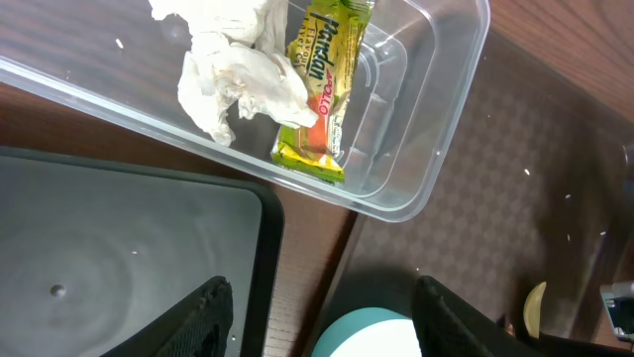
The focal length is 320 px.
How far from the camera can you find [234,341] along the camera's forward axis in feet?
0.80

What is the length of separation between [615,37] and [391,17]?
0.29m

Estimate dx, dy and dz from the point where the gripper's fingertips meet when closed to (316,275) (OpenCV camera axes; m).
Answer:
(-0.002, 0.044, 0.164)

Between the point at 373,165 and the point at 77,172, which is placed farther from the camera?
the point at 373,165

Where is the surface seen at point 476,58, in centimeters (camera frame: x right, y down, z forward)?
(8.2, -6.3, 16.7)

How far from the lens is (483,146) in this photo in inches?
11.52

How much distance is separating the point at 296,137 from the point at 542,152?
251 millimetres

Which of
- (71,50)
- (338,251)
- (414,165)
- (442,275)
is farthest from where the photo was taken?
(442,275)

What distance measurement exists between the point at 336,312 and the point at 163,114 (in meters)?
0.20

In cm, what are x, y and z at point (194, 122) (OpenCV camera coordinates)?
(-8.7, -3.9, 22.3)

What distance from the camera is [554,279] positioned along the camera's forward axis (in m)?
0.33

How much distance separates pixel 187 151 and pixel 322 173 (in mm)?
96

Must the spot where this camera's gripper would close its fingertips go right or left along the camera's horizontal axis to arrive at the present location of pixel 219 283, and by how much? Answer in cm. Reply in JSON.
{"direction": "left", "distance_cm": 2.6}

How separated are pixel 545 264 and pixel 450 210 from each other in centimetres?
13.2

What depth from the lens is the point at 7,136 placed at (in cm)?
19.8

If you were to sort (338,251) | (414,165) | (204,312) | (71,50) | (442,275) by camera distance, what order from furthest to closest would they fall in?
(442,275) → (338,251) → (71,50) → (414,165) → (204,312)

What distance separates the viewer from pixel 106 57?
20.7 cm

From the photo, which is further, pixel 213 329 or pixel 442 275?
pixel 442 275

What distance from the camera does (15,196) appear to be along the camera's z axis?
7.84 inches

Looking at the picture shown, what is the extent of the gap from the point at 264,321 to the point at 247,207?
87mm

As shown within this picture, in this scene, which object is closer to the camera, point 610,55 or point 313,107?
point 313,107

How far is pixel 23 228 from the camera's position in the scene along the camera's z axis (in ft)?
0.66

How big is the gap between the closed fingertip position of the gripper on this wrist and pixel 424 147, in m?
0.11

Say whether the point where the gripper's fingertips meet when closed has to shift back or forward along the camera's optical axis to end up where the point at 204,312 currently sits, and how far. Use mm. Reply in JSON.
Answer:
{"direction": "back", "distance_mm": 21}

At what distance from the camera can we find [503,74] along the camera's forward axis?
29.4cm

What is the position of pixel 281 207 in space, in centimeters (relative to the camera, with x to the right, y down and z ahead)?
(-2.9, 2.2, 24.6)

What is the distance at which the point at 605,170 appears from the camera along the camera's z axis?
0.34 m
